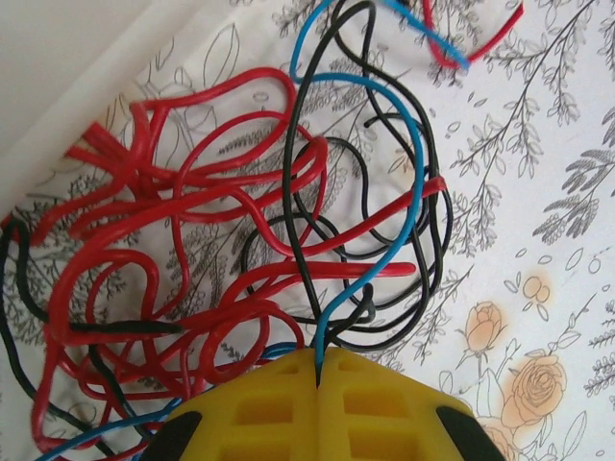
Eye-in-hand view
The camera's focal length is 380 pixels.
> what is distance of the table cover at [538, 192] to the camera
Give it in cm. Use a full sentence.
In this image, the depth of the table cover at [538, 192] is roughly 14.3 centimeters.
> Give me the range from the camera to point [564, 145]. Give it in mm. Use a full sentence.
The distance between the lens and point [564, 145] is 144 millimeters.
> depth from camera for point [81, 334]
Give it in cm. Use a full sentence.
The distance from the camera to point [81, 334] is 8.6 centimeters.
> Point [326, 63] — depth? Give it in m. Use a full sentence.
Point [326, 63] is at a depth of 0.118 meters.
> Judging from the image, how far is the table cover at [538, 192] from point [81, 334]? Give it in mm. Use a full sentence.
The Euclidean distance from the table cover at [538, 192] to point [81, 334] measures 157 millimeters.
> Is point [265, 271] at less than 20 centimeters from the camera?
yes
